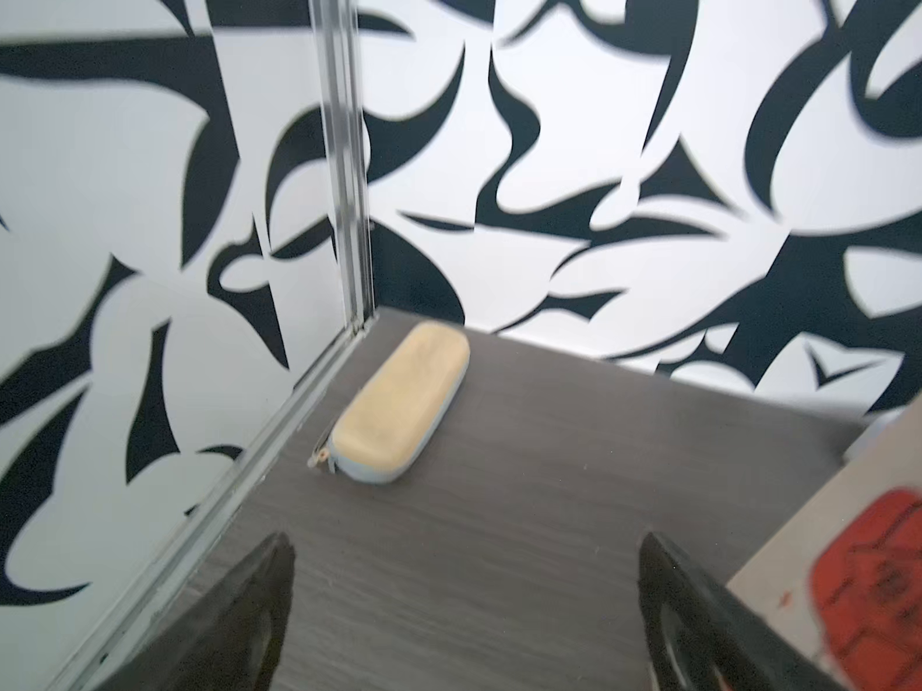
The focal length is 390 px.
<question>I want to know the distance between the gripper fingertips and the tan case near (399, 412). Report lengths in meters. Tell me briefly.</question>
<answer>approx 0.258 m</answer>
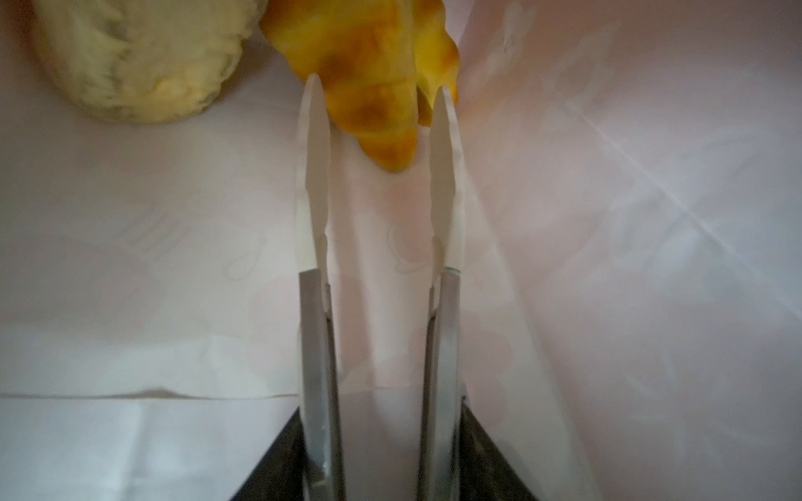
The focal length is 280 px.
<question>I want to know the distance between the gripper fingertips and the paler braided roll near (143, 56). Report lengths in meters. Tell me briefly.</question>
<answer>approx 0.171 m</answer>
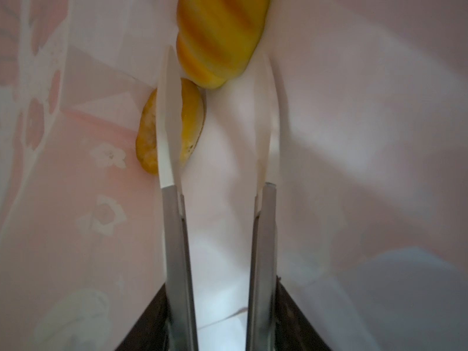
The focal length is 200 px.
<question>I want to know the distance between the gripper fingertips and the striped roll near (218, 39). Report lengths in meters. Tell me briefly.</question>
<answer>approx 0.147 m</answer>
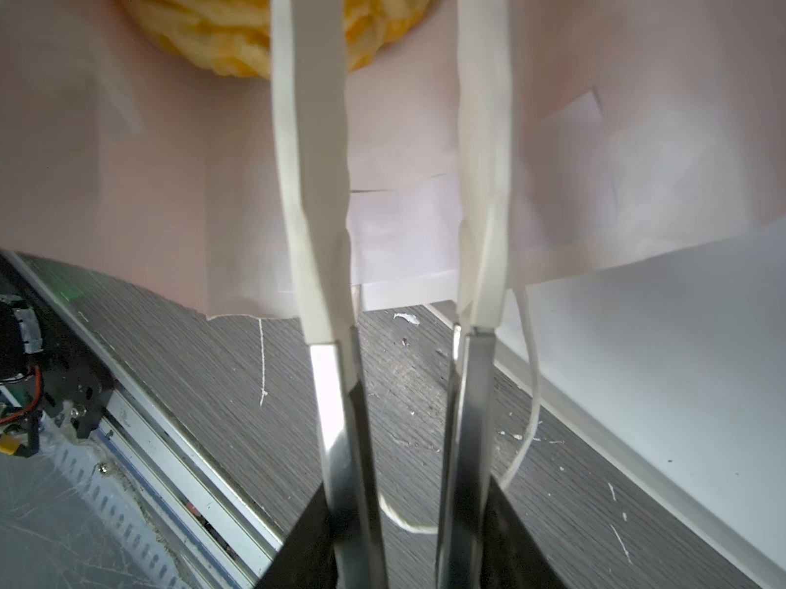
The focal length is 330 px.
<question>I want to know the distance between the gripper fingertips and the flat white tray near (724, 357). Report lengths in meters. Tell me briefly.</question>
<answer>approx 0.156 m</answer>
